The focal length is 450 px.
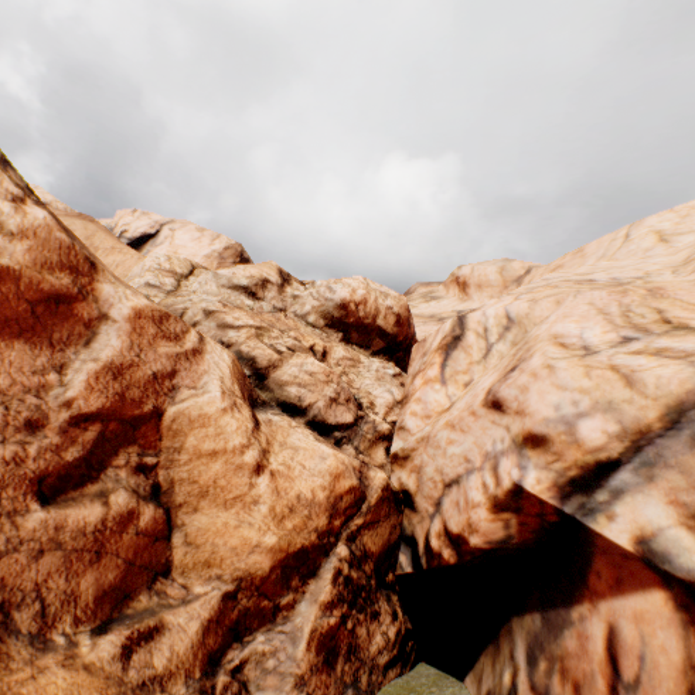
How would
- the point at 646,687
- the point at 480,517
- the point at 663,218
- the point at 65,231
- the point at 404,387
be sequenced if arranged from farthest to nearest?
the point at 663,218 > the point at 404,387 > the point at 480,517 > the point at 65,231 > the point at 646,687

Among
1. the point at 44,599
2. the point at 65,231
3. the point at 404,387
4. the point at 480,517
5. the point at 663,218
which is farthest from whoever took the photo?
the point at 663,218

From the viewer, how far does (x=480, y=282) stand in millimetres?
30731

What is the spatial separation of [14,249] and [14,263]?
194 mm

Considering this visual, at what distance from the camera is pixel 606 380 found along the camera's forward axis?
20.2ft

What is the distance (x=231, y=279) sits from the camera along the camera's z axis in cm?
1252

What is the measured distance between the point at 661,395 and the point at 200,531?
7.27 meters

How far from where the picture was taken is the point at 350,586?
29.3ft

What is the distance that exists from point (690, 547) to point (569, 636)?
259 centimetres

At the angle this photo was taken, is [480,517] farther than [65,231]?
Yes

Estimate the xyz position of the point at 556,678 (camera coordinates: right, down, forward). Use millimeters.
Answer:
(2953, 4696, 6117)

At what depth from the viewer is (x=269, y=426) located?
866cm

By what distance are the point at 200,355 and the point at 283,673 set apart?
6.09 metres

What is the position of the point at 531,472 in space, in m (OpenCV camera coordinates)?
(2.67, 1.84, 6.55)

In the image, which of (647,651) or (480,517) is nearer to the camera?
(647,651)

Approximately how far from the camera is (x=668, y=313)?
718 centimetres

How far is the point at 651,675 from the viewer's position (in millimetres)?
4487

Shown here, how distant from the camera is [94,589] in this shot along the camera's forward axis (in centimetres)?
641

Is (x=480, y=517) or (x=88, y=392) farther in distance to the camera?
(x=480, y=517)

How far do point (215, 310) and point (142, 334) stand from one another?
137 inches

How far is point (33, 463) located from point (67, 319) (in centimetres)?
212

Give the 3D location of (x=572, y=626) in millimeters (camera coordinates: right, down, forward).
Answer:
(3147, 3927, 6137)

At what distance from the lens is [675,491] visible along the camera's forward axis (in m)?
4.93
